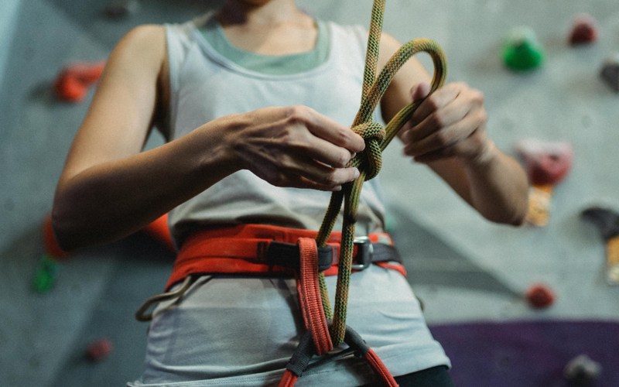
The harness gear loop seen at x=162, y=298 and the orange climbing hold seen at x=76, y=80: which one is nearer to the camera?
the harness gear loop

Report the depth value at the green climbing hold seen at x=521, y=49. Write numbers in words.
one hundred sixteen centimetres

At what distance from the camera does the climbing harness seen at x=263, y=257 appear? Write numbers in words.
fifty-seven centimetres

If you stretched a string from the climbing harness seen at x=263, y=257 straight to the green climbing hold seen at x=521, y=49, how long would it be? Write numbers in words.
eighty-six centimetres

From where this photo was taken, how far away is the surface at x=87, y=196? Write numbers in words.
fifty-five centimetres

